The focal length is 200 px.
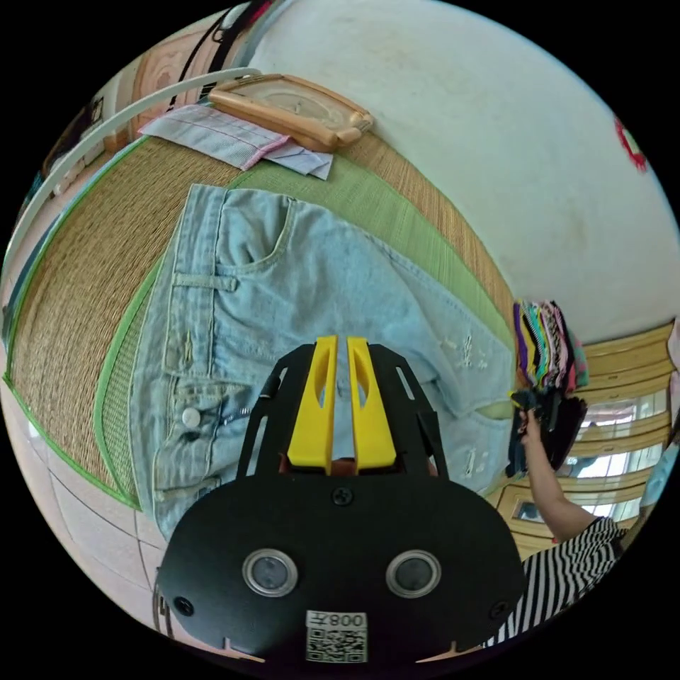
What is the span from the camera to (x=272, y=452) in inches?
2.44

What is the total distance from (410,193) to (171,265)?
2.045 feet

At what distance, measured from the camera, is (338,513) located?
43 millimetres

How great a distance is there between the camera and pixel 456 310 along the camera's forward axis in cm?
47.3

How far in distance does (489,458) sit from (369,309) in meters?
0.696

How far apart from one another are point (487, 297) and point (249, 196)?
817mm

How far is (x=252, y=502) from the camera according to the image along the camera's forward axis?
0.044 m

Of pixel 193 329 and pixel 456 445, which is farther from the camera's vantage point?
pixel 456 445

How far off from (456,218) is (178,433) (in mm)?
980

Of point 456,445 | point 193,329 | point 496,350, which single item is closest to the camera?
point 193,329

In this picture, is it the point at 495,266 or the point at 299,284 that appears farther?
the point at 495,266

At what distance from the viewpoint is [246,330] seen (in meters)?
0.217

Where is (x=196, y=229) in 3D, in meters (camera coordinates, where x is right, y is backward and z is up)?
(-0.203, -0.201, 0.163)

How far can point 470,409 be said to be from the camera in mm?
462

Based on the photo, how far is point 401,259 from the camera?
1.236 feet

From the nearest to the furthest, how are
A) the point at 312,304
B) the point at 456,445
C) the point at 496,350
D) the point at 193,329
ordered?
the point at 193,329
the point at 312,304
the point at 456,445
the point at 496,350

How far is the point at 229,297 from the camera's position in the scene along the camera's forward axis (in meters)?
0.214

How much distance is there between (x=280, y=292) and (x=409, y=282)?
0.261 metres

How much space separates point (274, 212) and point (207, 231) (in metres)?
0.101

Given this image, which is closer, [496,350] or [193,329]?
[193,329]

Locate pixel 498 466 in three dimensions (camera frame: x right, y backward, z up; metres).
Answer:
(0.636, -0.584, -0.490)

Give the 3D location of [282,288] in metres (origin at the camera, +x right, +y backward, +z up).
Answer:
(-0.079, -0.245, 0.076)

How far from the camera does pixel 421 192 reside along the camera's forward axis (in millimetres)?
511
